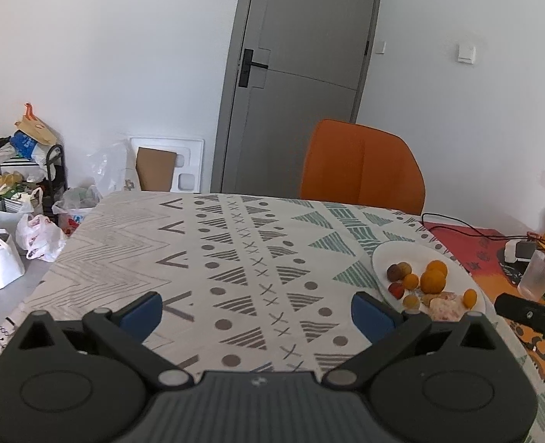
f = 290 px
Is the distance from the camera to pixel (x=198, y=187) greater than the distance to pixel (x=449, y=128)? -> yep
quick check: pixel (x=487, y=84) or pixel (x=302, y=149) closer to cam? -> Pixel (x=487, y=84) sits closer.
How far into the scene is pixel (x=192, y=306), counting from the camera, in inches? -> Around 11.7 inches.
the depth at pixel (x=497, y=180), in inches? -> It's about 31.9 inches away.
